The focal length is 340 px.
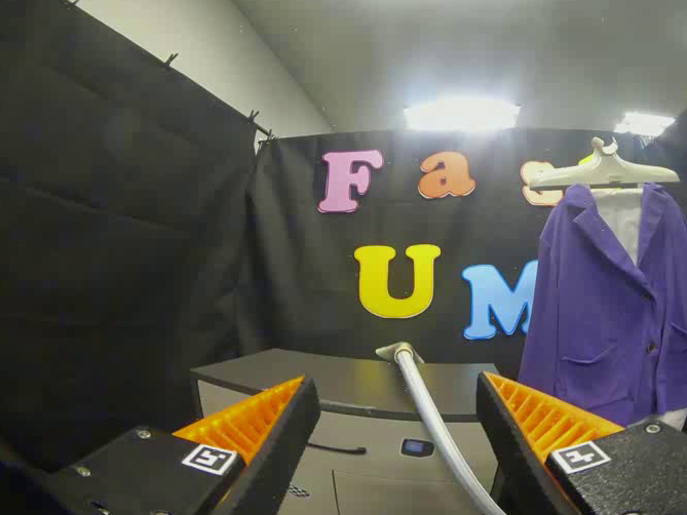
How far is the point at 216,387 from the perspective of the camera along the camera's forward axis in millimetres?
522

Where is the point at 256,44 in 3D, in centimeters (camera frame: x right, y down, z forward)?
(-61.0, -147.1, 163.3)

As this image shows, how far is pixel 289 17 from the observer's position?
1.555 meters

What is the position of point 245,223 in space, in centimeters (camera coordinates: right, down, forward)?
(-39.4, -15.1, 130.4)

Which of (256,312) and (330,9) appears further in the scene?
(330,9)

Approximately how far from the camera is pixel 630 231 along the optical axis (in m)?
0.504

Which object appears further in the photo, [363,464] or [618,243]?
[618,243]

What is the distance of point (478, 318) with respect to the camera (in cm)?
109.1

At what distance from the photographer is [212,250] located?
1153mm

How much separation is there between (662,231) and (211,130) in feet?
4.816

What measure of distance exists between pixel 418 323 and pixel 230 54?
5.768ft

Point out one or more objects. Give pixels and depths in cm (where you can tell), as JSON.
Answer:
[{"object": "pale hanger", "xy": [603, 168]}, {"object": "purple jacket", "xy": [618, 315], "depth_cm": 47.0}]

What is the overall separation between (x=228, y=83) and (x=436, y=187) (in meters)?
1.213

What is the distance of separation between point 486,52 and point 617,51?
106.3 cm

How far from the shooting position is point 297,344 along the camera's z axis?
1161 millimetres

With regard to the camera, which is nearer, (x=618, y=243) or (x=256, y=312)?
(x=618, y=243)

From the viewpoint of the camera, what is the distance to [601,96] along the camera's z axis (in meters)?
1.921

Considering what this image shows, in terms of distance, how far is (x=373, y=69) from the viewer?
2117 mm
